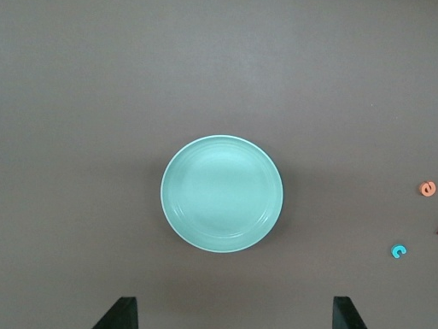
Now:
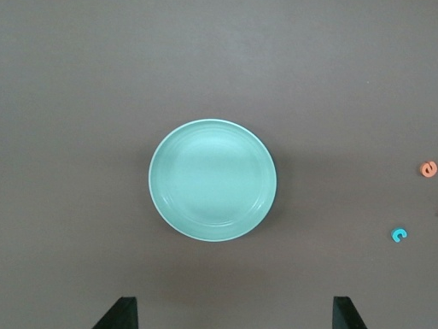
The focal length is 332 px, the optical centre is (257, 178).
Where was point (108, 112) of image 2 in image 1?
[125, 125]
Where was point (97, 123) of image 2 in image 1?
[114, 135]
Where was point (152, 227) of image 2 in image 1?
[161, 237]
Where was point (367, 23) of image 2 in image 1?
[372, 50]
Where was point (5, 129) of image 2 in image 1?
[25, 138]
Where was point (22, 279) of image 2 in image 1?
[31, 284]
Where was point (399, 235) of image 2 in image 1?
[398, 251]
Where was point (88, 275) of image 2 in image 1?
[96, 282]
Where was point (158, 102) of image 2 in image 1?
[173, 117]
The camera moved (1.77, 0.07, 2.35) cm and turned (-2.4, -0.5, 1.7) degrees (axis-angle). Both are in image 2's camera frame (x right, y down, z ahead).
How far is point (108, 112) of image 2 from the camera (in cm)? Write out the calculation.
In image 1: (125, 125)
Lens distortion: small
Without the rotation = (125, 125) rotated by (2.4, 0.5, -1.7) degrees = (126, 115)
Parallax in x = 126 - 108 = 18 px
Pixels from centre = 126 - 257 = -131 px
Depth = (focal length * move right - pixels from centre * move ahead) / parallax = (332 * 1.77 - (-131) * 2.35) / 18 = (587.64 - (-307.85)) / 18 = 895.49 / 18 = 49.7 cm
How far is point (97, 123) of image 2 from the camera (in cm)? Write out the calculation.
In image 1: (114, 135)
Lens distortion: small
Without the rotation = (114, 135) rotated by (2.4, 0.5, -1.7) degrees = (115, 125)
Parallax in x = 115 - 97 = 18 px
Pixels from centre = 115 - 257 = -142 px
Depth = (focal length * move right - pixels from centre * move ahead) / parallax = (332 * 1.77 - (-142) * 2.35) / 18 = (587.64 - (-333.7)) / 18 = 921.34 / 18 = 51.2 cm
